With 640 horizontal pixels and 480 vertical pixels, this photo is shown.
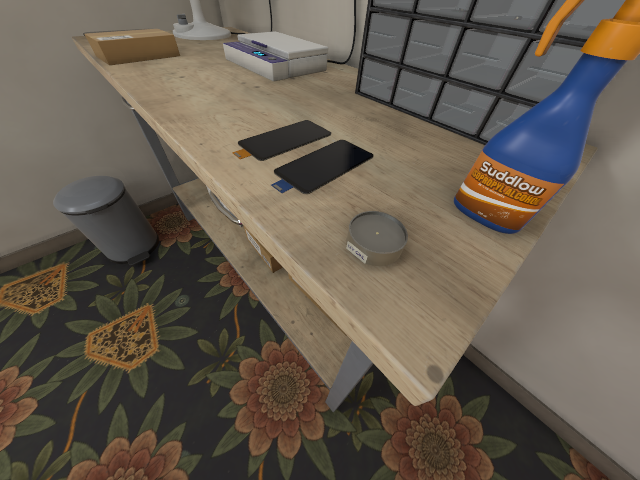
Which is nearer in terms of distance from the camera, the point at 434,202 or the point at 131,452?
the point at 434,202

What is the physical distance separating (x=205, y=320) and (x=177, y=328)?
11.3cm

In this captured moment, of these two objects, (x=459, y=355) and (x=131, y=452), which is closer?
(x=459, y=355)

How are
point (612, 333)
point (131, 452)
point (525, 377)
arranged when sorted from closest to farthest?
point (612, 333) < point (131, 452) < point (525, 377)

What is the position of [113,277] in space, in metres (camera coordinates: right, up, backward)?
(-1.009, -0.183, -1.165)

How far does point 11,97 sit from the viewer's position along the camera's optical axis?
2.894ft

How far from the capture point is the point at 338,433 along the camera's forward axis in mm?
815

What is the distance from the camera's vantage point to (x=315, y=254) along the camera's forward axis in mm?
246

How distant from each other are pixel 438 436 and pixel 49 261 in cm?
190.6

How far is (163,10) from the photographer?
39.80 inches

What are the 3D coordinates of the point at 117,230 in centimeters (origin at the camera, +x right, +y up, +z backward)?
(-91.8, 4.3, -108.1)

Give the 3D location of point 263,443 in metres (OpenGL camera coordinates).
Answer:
(-0.187, -0.673, -0.788)

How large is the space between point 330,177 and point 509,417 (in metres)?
1.13

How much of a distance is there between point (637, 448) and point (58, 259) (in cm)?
235.0

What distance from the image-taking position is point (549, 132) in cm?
21.0

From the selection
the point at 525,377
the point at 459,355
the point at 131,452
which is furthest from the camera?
the point at 525,377

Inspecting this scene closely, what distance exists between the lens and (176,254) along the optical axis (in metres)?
1.27

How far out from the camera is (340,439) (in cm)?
80.5

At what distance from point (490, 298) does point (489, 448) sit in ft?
3.19

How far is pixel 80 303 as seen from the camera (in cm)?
107.1

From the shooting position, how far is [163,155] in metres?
1.14

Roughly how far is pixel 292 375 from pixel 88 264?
1.17m

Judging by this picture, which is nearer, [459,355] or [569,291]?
[459,355]
